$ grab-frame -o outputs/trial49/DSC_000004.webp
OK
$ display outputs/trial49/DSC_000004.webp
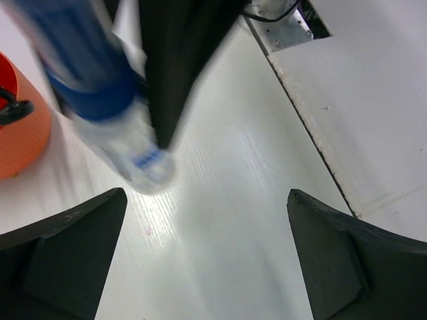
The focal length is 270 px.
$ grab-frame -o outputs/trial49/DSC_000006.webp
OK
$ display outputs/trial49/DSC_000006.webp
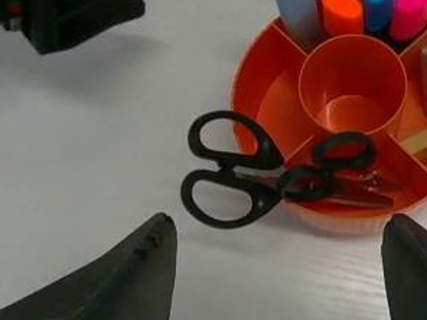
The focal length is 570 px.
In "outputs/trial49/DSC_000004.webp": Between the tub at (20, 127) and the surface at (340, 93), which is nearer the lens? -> the tub at (20, 127)
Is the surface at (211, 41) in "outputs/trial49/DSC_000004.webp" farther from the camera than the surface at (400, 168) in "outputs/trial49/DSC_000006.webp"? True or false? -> false
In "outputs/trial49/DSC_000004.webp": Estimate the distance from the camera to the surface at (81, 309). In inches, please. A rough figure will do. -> 4 in
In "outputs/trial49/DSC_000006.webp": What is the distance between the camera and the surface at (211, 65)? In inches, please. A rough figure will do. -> 18 in
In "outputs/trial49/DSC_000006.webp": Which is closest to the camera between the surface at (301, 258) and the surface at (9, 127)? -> the surface at (301, 258)
